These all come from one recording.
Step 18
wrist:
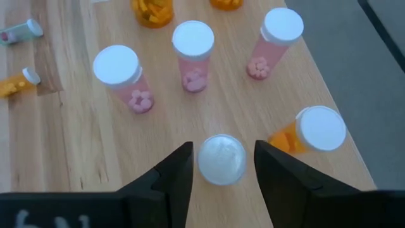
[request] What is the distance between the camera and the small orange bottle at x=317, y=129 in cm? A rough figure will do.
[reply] 11 centimetres
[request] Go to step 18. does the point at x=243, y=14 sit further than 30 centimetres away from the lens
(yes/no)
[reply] no
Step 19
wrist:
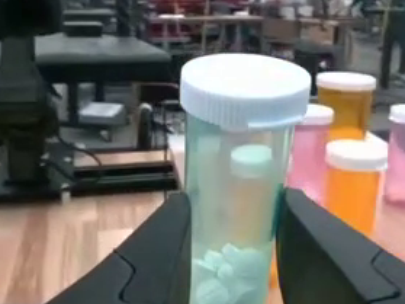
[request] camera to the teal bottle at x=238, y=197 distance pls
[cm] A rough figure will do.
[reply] 10 centimetres
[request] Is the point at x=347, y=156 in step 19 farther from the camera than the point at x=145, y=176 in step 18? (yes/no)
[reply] yes
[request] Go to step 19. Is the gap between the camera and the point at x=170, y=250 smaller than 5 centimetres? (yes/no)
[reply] no
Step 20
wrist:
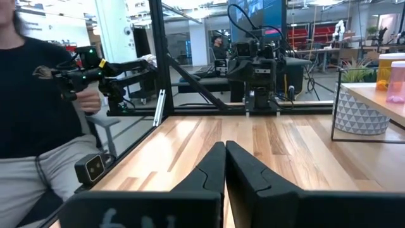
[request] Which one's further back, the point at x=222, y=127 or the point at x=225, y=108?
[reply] the point at x=225, y=108
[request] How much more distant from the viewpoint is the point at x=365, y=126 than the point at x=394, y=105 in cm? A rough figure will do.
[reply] 23 centimetres
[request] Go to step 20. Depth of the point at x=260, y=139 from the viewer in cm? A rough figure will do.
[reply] 54 centimetres
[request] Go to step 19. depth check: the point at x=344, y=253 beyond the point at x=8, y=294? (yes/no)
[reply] no
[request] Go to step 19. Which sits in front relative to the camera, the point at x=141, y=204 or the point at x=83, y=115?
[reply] the point at x=141, y=204
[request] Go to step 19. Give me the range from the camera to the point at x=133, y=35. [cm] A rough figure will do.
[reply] 141 centimetres
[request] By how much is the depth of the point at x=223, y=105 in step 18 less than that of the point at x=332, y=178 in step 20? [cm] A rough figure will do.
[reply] 19 centimetres
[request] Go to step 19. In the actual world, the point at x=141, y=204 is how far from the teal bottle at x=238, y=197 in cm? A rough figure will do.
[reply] 55 centimetres
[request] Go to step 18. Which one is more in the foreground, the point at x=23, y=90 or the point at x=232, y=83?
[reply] the point at x=232, y=83
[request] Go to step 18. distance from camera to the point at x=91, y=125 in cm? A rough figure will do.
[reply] 32 centimetres
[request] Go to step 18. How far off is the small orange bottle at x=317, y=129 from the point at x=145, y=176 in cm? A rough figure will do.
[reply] 9 centimetres
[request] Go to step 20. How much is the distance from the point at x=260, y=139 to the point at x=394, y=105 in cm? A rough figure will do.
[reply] 28 centimetres
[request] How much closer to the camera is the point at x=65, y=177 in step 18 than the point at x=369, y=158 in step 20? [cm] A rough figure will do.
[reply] 13 centimetres
